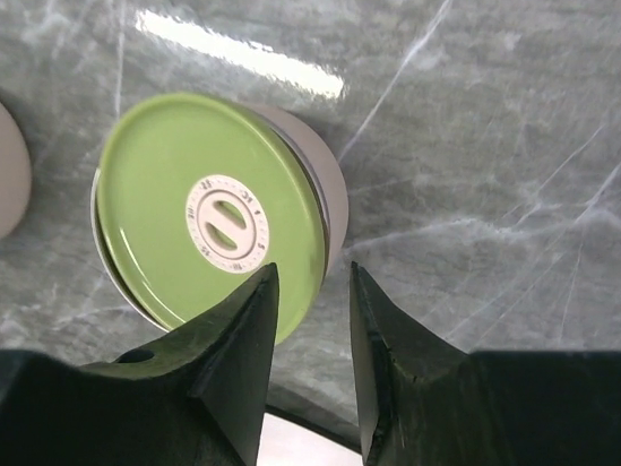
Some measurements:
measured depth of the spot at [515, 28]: 206 mm
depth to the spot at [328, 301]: 266 mm
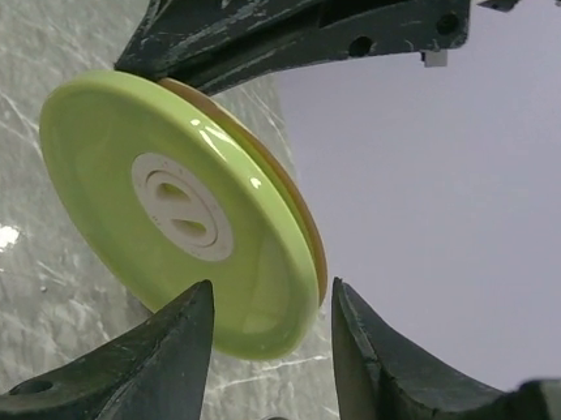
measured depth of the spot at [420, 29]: 185 mm
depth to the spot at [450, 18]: 185 mm
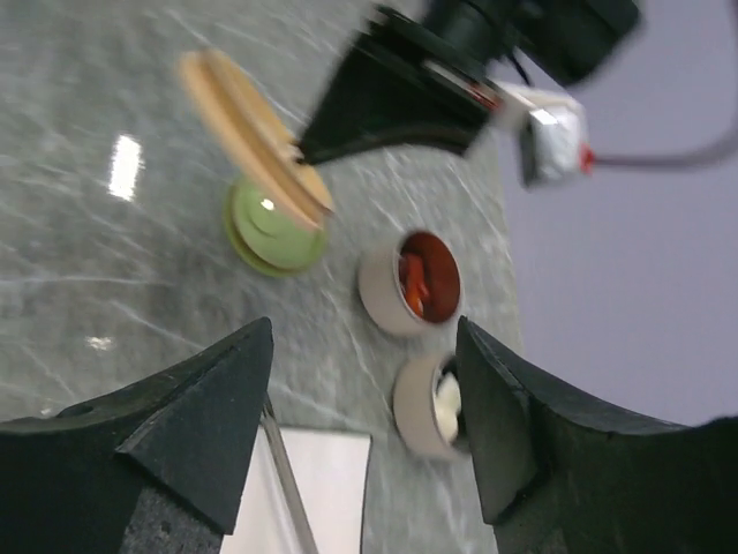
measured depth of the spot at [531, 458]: 75 mm
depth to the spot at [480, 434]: 113 mm
